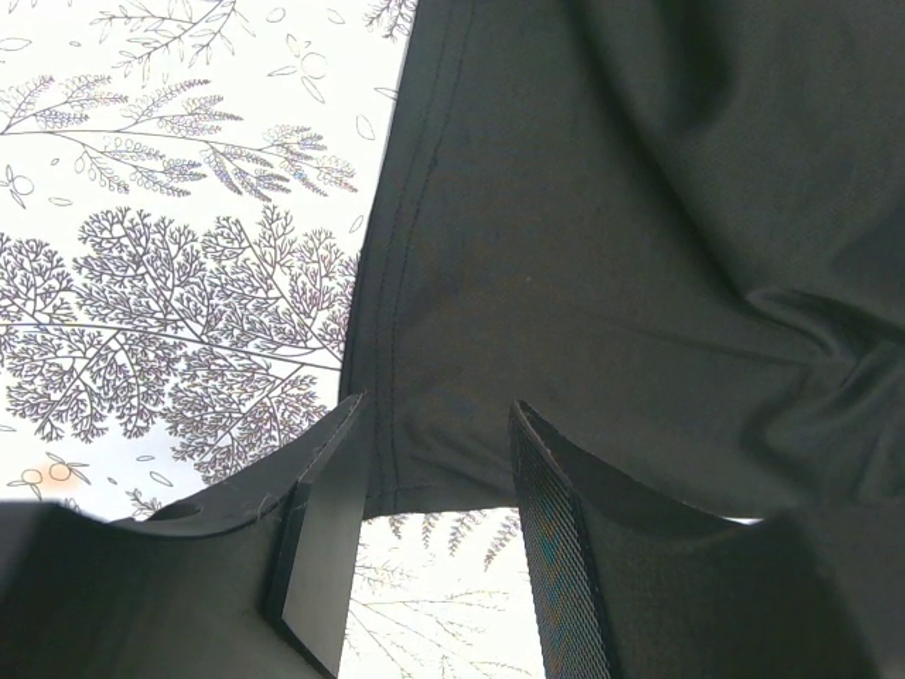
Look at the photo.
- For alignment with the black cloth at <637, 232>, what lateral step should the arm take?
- Right by 76 mm.
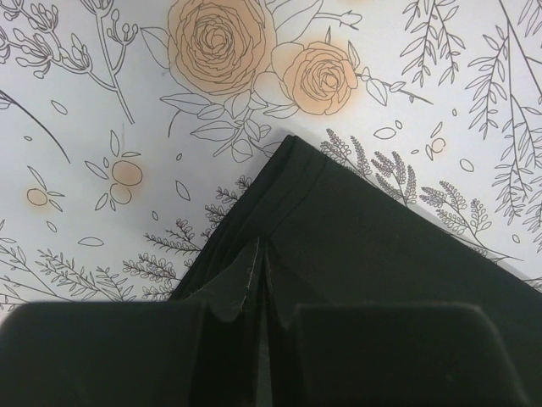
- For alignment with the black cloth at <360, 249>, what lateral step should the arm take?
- Right by 44 mm.
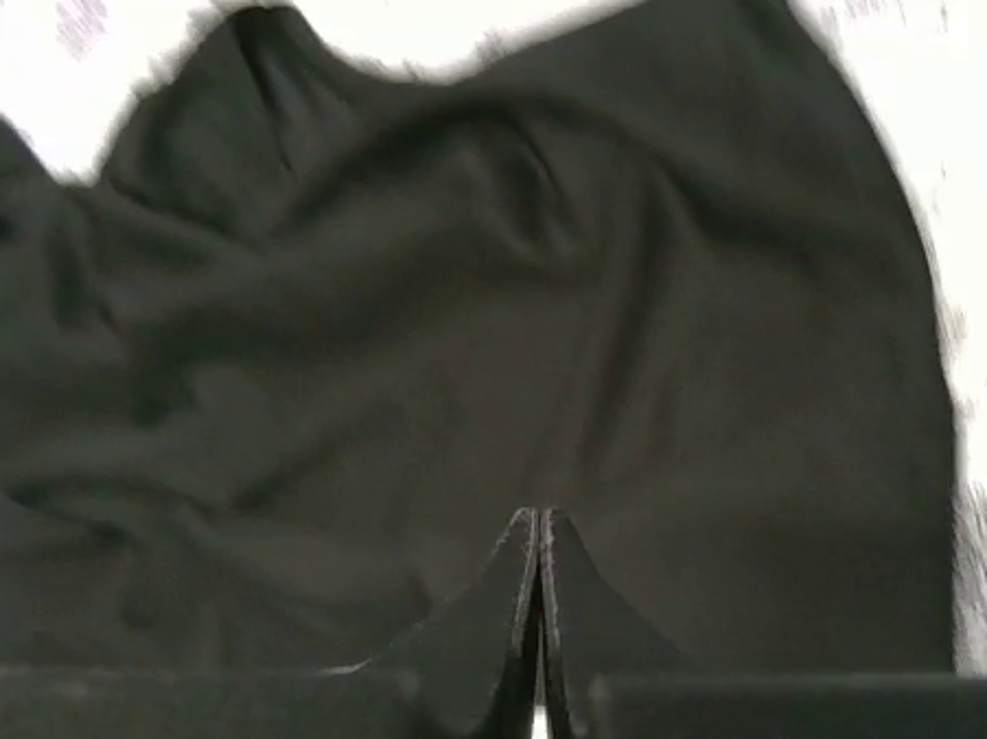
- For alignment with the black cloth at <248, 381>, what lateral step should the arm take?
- Left by 106 mm.
